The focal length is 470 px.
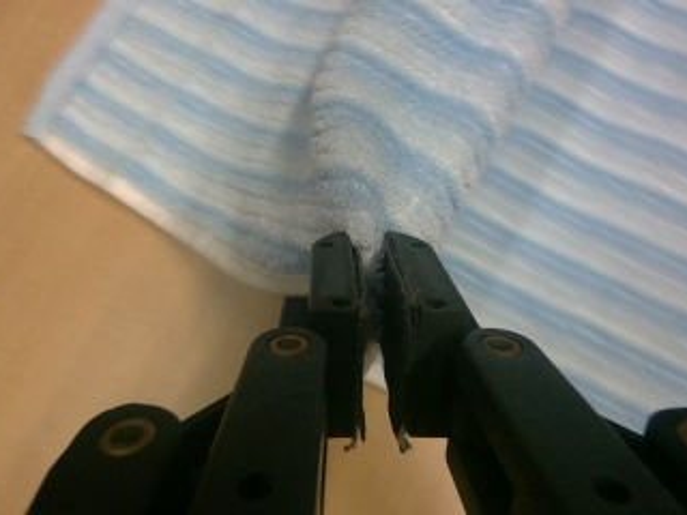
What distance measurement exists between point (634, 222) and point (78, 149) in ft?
0.75

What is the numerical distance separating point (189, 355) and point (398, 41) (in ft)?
0.46

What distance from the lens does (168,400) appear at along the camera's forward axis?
179mm

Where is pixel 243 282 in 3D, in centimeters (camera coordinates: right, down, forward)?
(-4.0, 1.0, 18.4)

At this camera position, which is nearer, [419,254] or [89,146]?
[419,254]

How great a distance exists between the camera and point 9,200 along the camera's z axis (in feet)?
0.64

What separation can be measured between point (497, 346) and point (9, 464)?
20.0 centimetres

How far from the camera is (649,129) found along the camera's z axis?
183 mm

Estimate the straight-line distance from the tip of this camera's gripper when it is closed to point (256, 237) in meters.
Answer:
0.08

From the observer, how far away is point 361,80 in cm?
16.3

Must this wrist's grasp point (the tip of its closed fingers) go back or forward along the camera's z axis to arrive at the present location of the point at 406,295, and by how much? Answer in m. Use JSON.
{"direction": "back", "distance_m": 0.028}

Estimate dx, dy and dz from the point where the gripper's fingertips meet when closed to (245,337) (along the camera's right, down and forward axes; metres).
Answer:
(-0.043, 0.024, 0.068)

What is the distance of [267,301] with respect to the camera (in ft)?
0.60

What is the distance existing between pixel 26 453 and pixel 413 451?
0.497ft

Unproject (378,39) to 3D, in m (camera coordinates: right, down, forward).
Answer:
(0.012, -0.078, 0.167)

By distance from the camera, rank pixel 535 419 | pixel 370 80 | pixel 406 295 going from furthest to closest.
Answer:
pixel 370 80 → pixel 406 295 → pixel 535 419

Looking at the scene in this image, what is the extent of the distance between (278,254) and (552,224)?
0.11m

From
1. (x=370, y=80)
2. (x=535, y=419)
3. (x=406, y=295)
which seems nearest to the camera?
(x=535, y=419)

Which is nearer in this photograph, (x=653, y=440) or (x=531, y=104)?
(x=653, y=440)

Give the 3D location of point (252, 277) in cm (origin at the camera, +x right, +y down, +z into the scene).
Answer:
(-3.6, 0.8, 18.4)

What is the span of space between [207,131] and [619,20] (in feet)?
0.57

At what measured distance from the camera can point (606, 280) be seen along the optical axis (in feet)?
0.58

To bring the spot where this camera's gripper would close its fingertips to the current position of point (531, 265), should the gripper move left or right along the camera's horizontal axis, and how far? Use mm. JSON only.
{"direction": "right", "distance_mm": 66}

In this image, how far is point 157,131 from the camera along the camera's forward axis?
7.73 inches

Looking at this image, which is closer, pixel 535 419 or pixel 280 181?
pixel 535 419

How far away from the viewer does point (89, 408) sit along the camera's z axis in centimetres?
18.0

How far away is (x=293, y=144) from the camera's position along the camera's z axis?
191 millimetres
